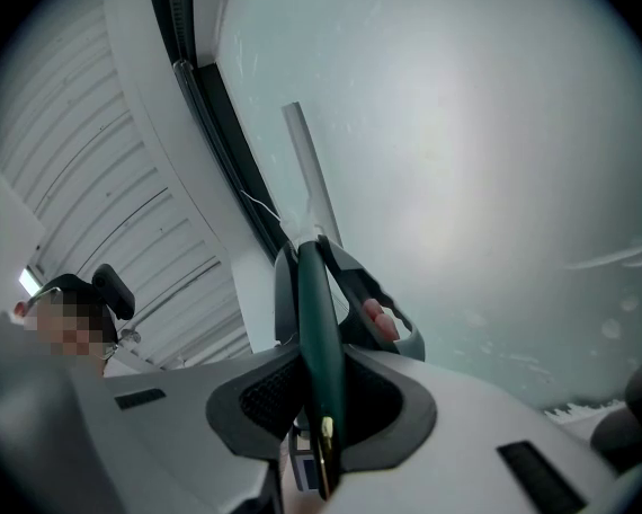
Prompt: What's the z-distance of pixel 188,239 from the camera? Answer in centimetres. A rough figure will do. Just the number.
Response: 131

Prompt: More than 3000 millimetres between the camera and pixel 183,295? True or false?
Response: false

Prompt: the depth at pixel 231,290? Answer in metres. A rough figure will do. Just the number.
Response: 1.73

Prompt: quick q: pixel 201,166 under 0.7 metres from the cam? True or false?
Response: false

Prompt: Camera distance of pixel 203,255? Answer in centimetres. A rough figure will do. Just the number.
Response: 143

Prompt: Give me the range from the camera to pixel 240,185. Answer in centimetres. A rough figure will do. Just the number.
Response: 46

